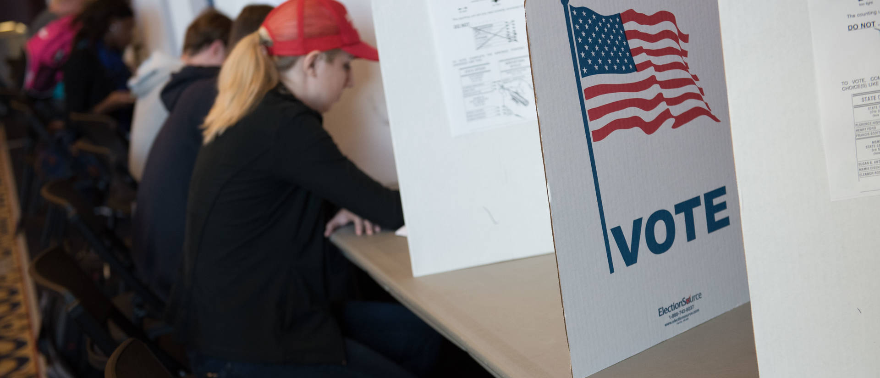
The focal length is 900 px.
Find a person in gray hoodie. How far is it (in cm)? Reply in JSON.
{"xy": [162, 78], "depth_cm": 328.0}
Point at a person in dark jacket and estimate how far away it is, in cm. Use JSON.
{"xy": [177, 164], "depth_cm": 251.3}
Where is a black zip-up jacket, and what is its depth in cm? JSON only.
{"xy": [268, 239], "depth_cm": 190.2}
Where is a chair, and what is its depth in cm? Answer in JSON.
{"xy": [90, 305], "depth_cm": 188.4}
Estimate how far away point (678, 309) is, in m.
1.370
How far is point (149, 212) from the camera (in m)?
2.521
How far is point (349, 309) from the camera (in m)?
2.057
